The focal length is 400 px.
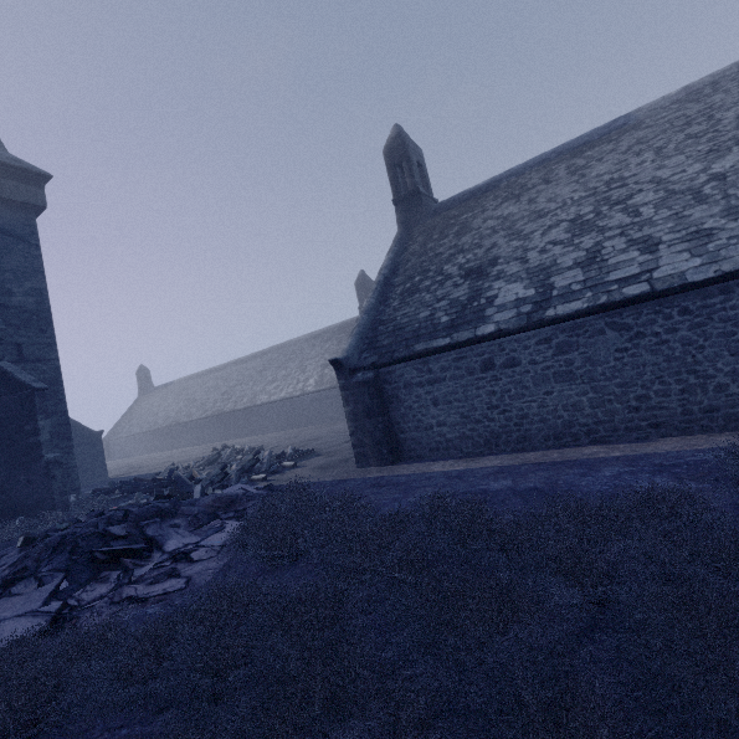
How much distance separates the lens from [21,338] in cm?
1676

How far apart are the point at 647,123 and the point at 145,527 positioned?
1724 cm

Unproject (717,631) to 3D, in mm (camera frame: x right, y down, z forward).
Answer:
(2041, 1536, 2424)

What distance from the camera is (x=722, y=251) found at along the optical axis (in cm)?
753

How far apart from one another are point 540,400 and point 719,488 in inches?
171

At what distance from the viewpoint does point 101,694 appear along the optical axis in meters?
3.33

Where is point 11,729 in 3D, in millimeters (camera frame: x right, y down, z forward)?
(-2915, 2929, 3240)

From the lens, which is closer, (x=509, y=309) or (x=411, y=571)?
(x=411, y=571)

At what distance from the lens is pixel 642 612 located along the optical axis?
9.08 feet

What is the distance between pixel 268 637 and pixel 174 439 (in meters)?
47.9

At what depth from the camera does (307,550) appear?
5.64 meters

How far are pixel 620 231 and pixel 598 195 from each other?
2.08m

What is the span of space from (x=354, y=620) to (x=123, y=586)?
4.37 m

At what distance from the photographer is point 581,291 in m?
8.79

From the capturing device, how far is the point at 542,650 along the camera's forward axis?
2.67 m

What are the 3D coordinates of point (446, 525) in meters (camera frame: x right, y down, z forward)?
(1.02, 2.08, 5.38)

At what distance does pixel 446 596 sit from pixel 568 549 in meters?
1.40

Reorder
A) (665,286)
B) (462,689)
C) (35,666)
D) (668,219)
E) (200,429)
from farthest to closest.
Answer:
1. (200,429)
2. (668,219)
3. (665,286)
4. (35,666)
5. (462,689)

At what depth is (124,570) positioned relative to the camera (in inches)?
259

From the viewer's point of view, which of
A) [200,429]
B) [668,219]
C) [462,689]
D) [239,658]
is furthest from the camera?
[200,429]

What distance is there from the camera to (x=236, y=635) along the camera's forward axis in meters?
3.54

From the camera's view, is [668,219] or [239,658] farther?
[668,219]

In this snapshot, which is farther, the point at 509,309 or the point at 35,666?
the point at 509,309
